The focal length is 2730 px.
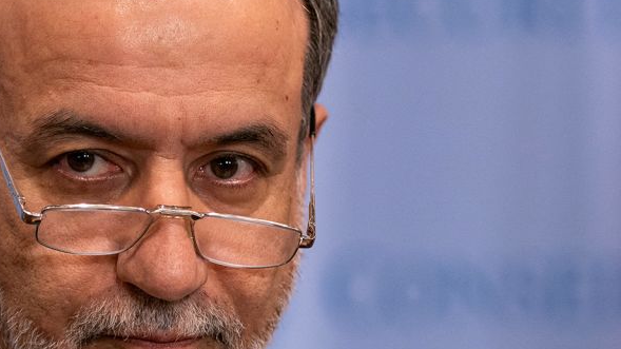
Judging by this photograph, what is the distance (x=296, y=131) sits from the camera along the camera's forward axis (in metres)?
4.70

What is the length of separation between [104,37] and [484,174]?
333cm

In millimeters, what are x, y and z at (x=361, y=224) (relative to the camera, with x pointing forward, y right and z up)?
(7357, 136, -133)

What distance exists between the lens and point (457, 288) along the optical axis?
7.44 m

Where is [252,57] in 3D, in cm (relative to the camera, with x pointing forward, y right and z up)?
(442, -9, 19)

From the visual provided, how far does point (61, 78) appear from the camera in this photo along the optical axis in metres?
4.27

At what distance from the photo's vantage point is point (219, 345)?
174 inches

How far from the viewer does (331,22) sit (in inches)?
199

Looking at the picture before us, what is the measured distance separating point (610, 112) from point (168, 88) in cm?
352

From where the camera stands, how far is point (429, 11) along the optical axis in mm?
7425

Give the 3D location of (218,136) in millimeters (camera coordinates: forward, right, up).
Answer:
(4280, -144, 59)

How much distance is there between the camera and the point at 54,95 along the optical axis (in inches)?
168

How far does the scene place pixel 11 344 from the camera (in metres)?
4.42

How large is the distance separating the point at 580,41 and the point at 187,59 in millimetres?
3414

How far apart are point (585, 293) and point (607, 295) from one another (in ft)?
0.22

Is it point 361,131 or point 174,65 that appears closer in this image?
point 174,65

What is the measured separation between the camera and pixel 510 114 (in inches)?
295

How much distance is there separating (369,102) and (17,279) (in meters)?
3.12

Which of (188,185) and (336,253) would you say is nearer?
(188,185)

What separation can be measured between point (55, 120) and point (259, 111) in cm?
35
